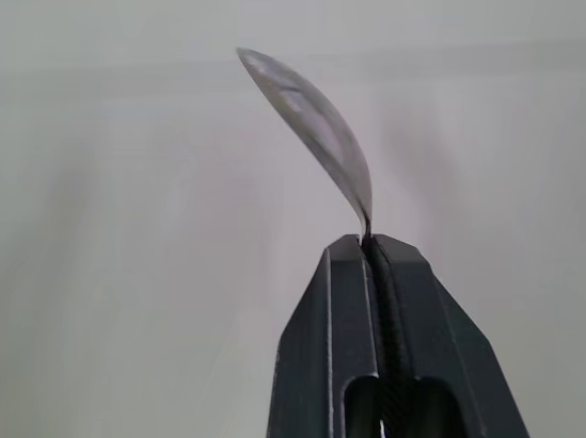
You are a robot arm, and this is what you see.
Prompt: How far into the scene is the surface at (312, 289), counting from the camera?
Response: 7.2 centimetres

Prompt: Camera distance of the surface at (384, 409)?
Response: 6.2 centimetres

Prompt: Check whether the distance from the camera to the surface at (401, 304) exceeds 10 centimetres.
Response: no

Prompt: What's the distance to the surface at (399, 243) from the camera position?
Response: 8.3 centimetres

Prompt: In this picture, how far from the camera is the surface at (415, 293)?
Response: 6.9 centimetres

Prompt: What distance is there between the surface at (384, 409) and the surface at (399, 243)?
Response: 3.2 centimetres

